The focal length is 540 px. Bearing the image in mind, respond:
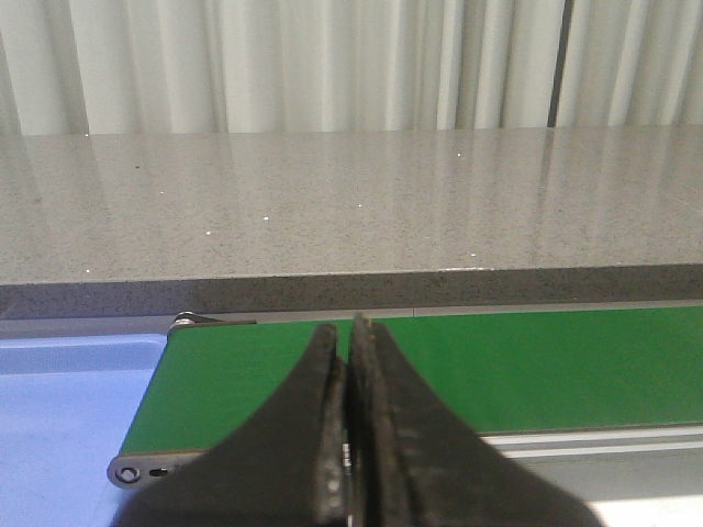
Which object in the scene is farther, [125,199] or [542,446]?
[125,199]

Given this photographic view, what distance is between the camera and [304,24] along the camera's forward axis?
1.046m

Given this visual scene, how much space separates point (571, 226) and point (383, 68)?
0.583 meters

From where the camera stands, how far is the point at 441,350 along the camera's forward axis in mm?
455

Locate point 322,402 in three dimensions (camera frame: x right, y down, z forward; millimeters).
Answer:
(-5, 25, 84)

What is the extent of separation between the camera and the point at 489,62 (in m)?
1.095

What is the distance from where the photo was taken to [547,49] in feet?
3.572

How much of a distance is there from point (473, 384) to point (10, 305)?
444 mm

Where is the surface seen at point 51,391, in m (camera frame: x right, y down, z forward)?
(-0.289, 0.146, 0.522)

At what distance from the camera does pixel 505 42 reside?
109.1cm

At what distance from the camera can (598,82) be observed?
1138 mm

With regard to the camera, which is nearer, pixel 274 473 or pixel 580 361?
pixel 274 473

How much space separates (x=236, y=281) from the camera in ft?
1.746

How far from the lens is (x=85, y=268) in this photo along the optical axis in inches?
21.67

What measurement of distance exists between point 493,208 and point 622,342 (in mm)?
268

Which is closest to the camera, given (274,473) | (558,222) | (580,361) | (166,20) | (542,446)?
(274,473)

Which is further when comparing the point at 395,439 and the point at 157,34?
the point at 157,34

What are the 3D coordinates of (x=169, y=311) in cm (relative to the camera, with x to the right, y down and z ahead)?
(-18.3, 7.2, 54.1)

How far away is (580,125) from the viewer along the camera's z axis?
1.164 metres

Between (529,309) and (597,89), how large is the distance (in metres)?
0.779

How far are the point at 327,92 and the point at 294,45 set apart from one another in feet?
0.363

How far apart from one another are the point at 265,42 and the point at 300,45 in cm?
6.9

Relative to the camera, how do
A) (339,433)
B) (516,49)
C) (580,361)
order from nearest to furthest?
(339,433) < (580,361) < (516,49)
